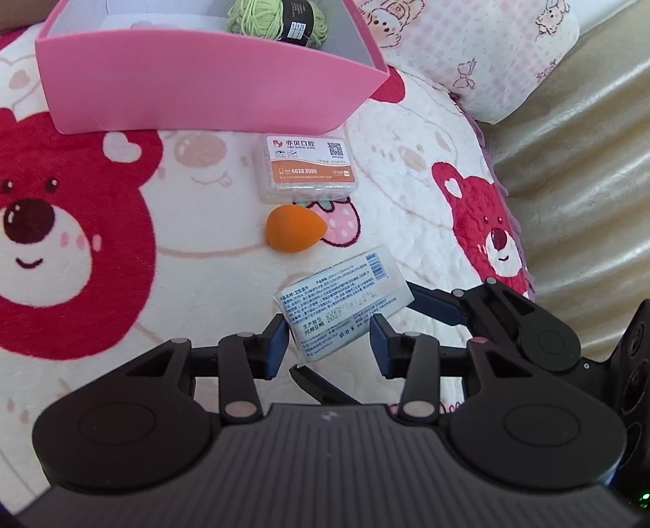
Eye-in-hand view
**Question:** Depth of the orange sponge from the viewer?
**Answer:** 23.4 cm

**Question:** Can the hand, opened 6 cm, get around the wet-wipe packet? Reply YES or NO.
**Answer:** YES

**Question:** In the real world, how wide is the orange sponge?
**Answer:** 4.4 cm

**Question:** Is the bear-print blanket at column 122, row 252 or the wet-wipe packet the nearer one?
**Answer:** the wet-wipe packet

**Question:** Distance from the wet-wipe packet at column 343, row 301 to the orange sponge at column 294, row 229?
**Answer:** 9.7 cm

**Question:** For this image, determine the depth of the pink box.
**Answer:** 18.7 cm

